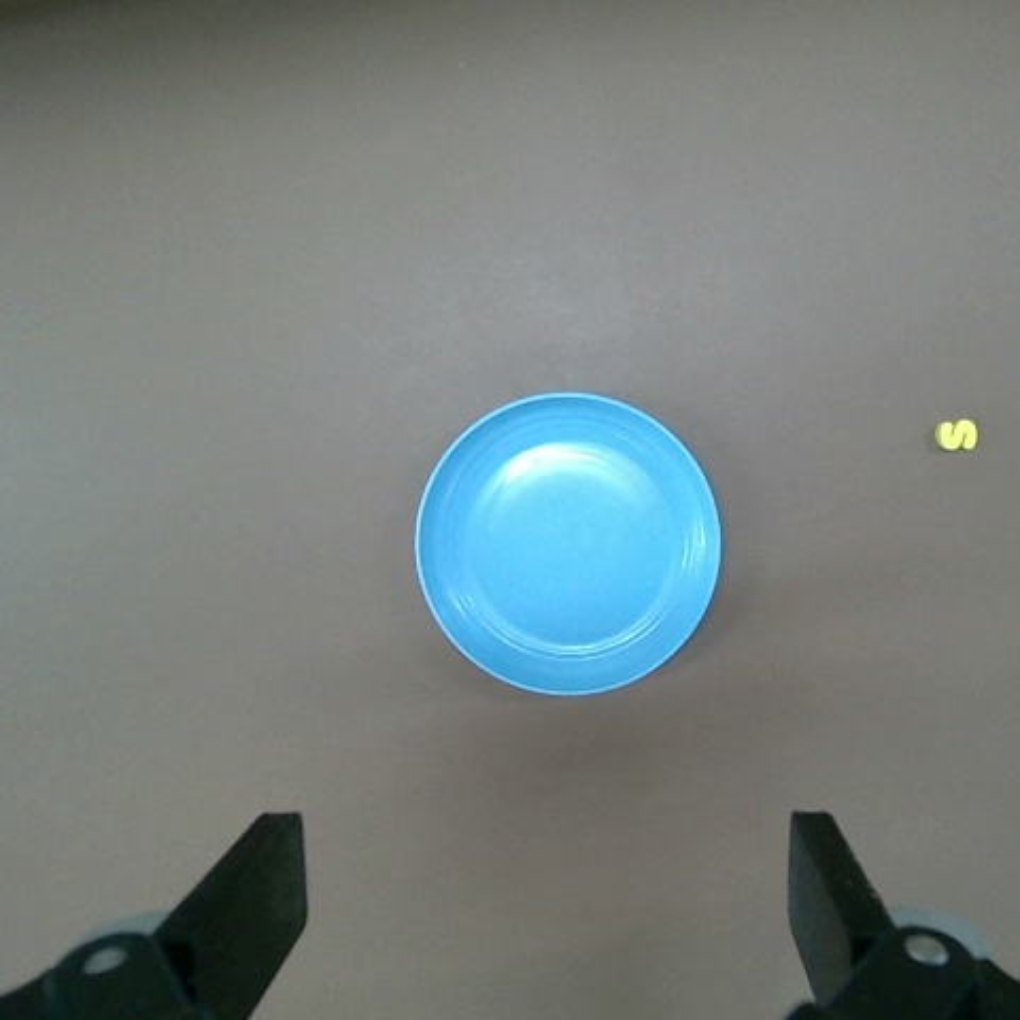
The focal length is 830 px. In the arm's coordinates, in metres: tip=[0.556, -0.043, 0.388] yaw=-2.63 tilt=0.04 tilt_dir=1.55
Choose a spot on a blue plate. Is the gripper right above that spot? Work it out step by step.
Blue plate: pixel (568, 536)
Where the gripper would land: (598, 542)
Gap right in the image: about -0.020 m
Gap up in the image: about 0.004 m
Image right, in the arm's axes = (cos(yaw), sin(yaw)) = (cos(-2.63), sin(-2.63)) = (-0.872, -0.490)
Image up, in the arm's axes = (-sin(yaw), cos(yaw)) = (0.490, -0.872)
Move = gap right * image right + gap up * image up = -0.020 * (-0.872, -0.490) + 0.004 * (0.490, -0.872) = (0.019, 0.006) m
Goal = tip + move = (0.556, -0.043) + (0.019, 0.006) = (0.575, -0.037) m
Distance to move = sqrt(0.019^2 + 0.006^2) = 0.01992 m
Lined up (within 0.02 m)? 0.01992 < 0.02, so yes
